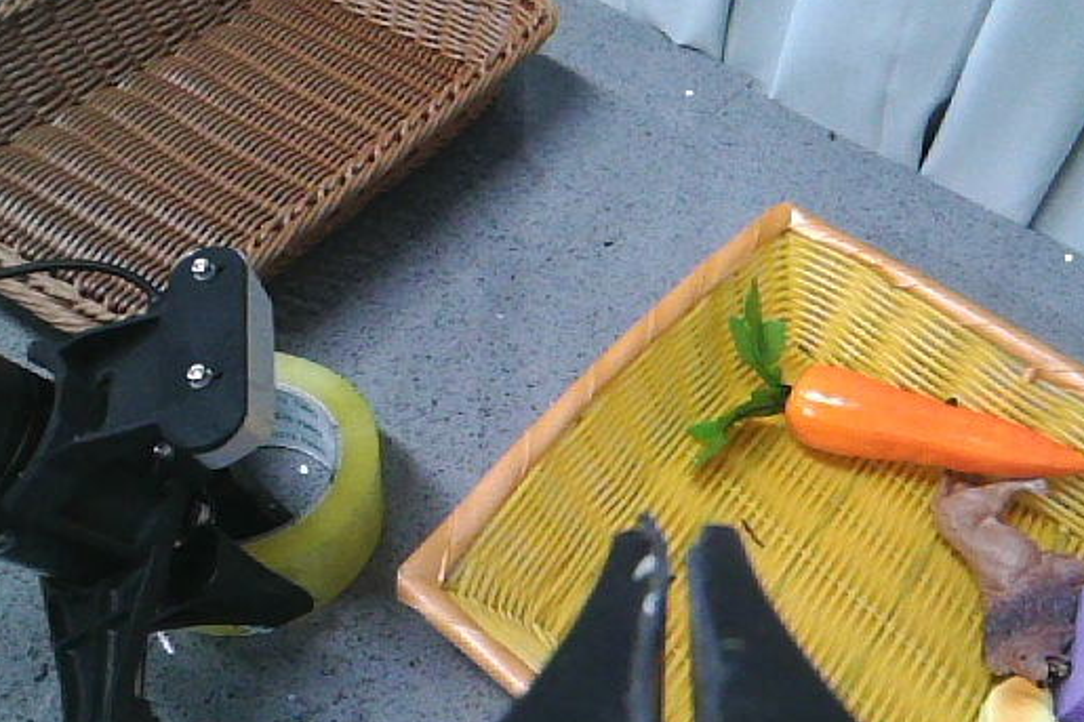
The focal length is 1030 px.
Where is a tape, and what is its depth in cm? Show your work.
Location: (327, 438)
Opposite edges: (308, 589), (324, 369)
Size in the image = sqrt((324 - 308)^2 + (589 - 369)^2) = 221 px
Actual size ≈ 9.4 cm
Depth = focal length * actual size / size in the image = 1030 * 9.4 / 221 = 43.8 cm
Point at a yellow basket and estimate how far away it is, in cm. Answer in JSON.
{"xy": [878, 600], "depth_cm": 46.3}
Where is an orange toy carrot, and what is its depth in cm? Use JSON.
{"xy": [840, 411], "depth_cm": 48.2}
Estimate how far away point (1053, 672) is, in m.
0.427
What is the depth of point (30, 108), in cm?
57.7
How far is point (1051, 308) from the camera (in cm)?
61.3
